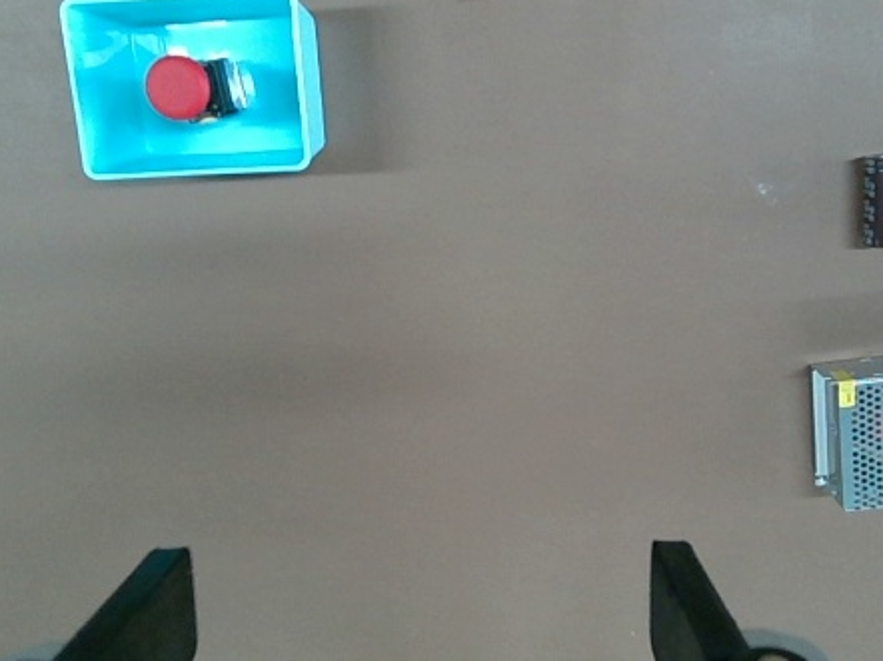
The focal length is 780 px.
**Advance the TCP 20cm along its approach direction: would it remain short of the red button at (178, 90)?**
Yes.

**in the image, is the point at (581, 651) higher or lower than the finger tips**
The point at (581, 651) is lower in the image.

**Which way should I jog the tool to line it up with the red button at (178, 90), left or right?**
Pretty sure it's left.

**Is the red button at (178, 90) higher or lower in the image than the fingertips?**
The red button at (178, 90) is higher in the image.

